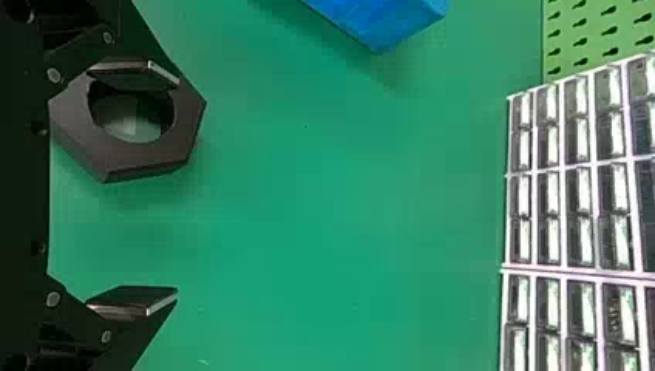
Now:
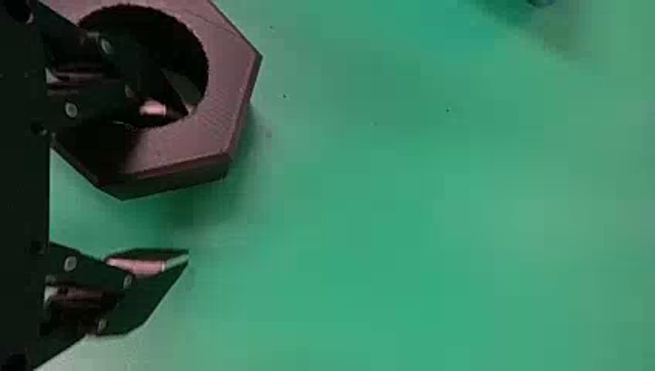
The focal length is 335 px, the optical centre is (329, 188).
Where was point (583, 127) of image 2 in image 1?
[401, 139]
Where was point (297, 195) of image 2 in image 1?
[196, 185]
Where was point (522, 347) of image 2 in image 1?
[352, 282]
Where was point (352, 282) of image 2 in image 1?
[236, 243]
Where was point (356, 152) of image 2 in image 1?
[239, 155]
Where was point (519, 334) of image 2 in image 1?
[351, 275]
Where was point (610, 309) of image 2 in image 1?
[412, 258]
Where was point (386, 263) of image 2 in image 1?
[260, 230]
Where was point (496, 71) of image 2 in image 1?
[342, 99]
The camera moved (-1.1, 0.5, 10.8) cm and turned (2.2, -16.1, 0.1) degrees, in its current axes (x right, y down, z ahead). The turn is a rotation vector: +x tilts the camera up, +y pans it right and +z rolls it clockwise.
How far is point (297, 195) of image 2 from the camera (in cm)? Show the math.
In image 1: (196, 185)
Lens distortion: small
Without the rotation = (196, 185) rotated by (-2.2, 16.1, -0.1) degrees = (296, 198)
Shift in y = 198 - 195 = 3 px, too small to triangulate
Estimated depth ≈ 19.6 cm
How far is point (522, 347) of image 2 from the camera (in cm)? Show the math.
In image 1: (352, 282)
Lens distortion: small
Without the rotation = (352, 282) rotated by (-2.2, 16.1, -0.1) degrees = (452, 302)
Shift in x = 452 - 522 = -70 px
Pixels from centre = 452 - 329 = 123 px
Depth = (focal length · move right - pixels from centre · move ahead) / shift = (335 · (-1.1) - 123 · 10.8) / (-70) = (-368.5 - 1328.4) / (-70) = -1696.9 / (-70) = 24.2 cm
